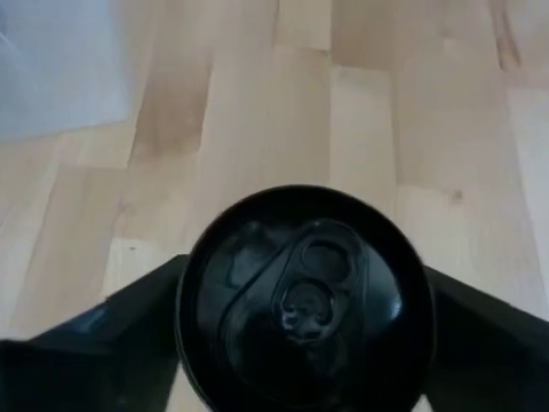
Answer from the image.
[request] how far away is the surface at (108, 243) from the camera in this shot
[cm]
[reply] 23.6
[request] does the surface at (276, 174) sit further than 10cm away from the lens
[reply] Yes.
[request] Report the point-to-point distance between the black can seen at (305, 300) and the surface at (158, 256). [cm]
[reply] 17.2
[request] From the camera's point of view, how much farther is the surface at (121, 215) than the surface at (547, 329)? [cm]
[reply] 17.6
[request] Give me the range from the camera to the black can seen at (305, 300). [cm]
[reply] 8.6
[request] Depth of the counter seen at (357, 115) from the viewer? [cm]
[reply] 29.2
